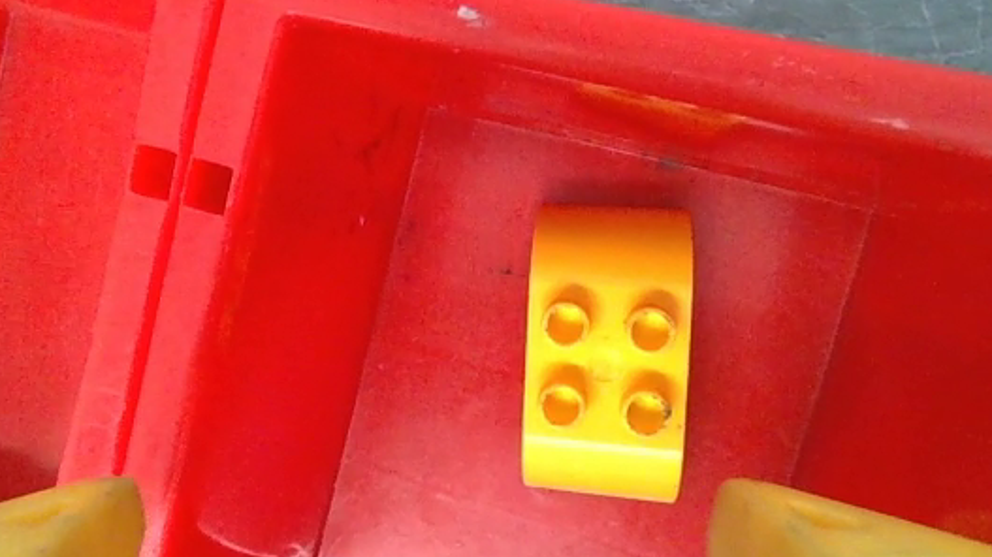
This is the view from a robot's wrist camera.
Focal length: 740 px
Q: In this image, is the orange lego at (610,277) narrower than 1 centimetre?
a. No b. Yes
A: a. No
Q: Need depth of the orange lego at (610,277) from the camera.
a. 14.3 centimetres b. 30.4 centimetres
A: a. 14.3 centimetres
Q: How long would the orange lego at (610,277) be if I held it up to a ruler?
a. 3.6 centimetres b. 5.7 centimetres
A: b. 5.7 centimetres
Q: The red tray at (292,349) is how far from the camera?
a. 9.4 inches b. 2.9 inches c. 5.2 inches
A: c. 5.2 inches
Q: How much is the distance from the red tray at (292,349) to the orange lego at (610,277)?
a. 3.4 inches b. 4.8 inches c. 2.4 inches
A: c. 2.4 inches
